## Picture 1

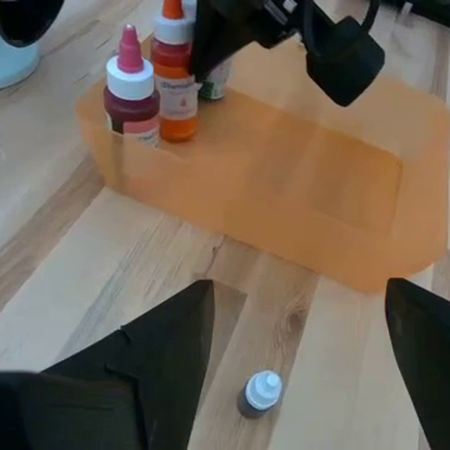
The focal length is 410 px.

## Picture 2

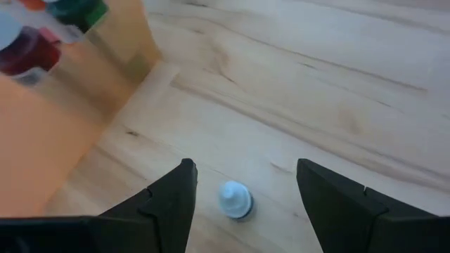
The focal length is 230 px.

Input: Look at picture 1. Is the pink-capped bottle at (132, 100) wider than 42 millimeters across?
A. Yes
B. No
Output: B
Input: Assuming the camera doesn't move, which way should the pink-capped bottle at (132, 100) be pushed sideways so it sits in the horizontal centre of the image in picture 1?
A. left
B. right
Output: B
